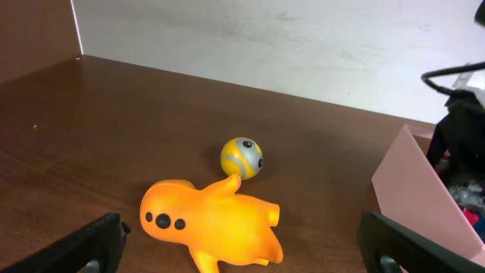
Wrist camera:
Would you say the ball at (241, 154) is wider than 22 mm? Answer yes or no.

Yes.

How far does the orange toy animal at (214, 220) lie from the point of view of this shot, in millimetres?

215

